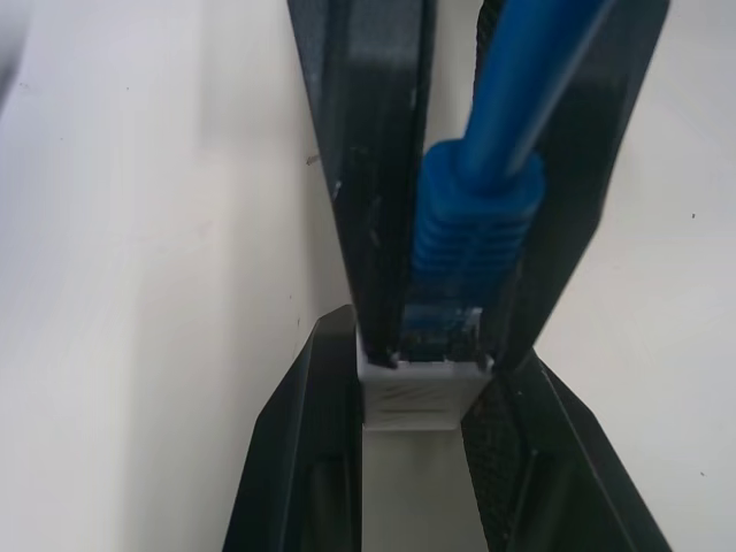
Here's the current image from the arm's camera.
> Estimate the distance between the camera and the point at [375, 423]. Report lengths in mm.
79
> Does this frame include the white coupler?
Yes
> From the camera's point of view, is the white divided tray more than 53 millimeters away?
Not found
> Estimate the real-world distance between the point at [528, 415] and the point at [142, 365]. Report lengths in mm.
86
